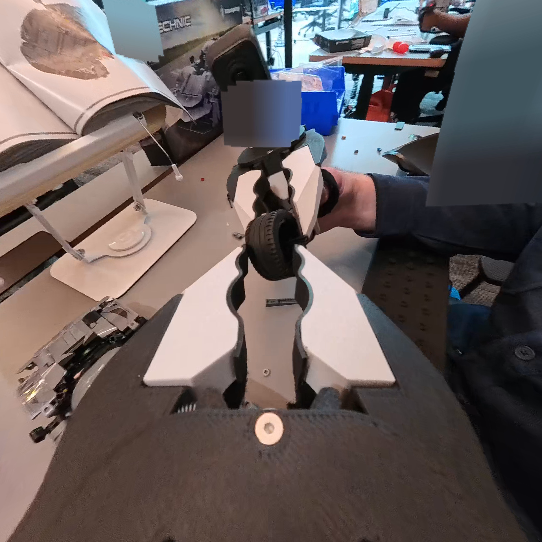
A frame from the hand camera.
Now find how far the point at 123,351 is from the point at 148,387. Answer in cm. Best guess: 1.7 centimetres.
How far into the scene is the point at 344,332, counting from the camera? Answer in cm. 7.6 centimetres or so.
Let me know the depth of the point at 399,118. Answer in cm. Roughly 177.0 centimetres from the viewpoint.
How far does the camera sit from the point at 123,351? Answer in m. Close to 0.070 metres.
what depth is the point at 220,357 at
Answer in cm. About 6.8 centimetres from the camera.
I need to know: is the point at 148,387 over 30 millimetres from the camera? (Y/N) Y
